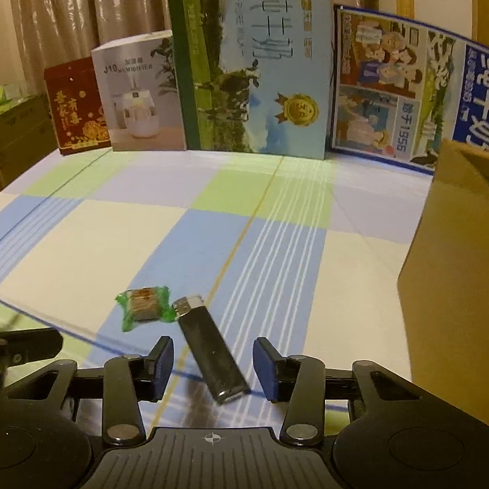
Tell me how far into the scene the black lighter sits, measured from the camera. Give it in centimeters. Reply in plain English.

Looks like 17.7 cm.

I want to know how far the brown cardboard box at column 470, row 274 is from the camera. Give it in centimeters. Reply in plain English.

About 11.0 cm from the camera.

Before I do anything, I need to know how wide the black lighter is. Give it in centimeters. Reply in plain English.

My estimate is 2.2 cm.

